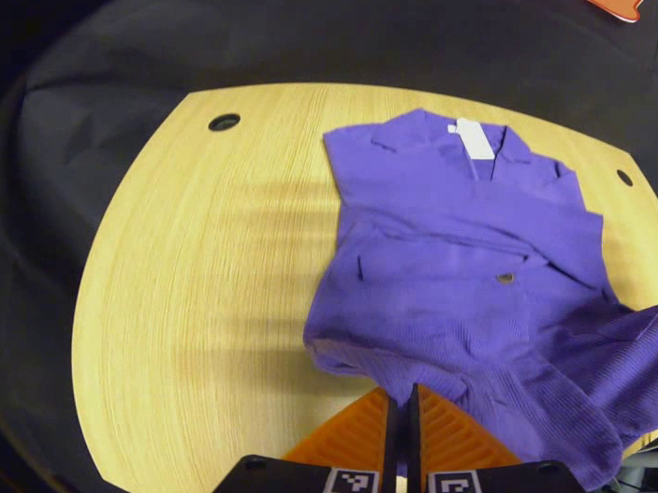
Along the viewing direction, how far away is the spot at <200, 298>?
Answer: approximately 12.7 inches
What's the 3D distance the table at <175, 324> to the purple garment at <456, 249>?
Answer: approximately 13.6 inches
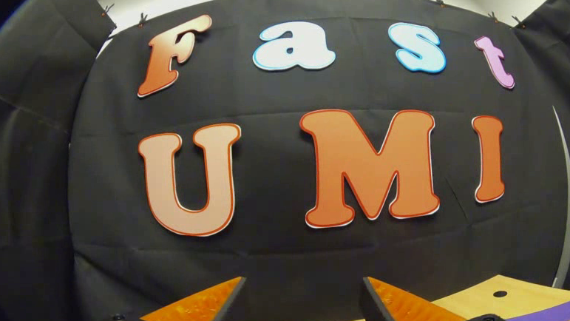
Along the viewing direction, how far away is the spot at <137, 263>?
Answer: approximately 22.6 inches
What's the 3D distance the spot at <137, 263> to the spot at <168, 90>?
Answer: approximately 24.5 inches
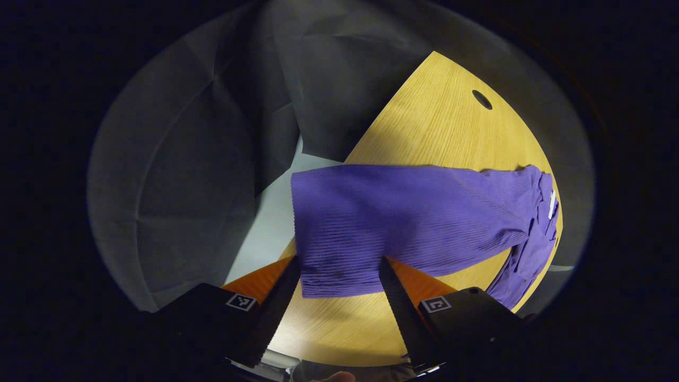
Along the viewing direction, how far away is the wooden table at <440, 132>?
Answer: approximately 6.5 inches
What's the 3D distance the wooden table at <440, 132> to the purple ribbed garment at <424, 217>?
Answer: approximately 4.6 inches
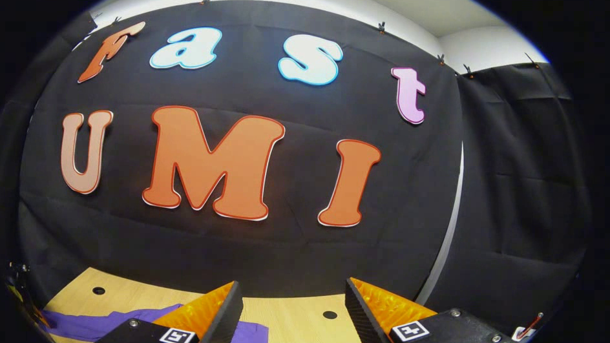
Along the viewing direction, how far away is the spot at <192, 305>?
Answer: approximately 3.3 inches
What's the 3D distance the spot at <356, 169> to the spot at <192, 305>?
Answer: approximately 23.1 inches
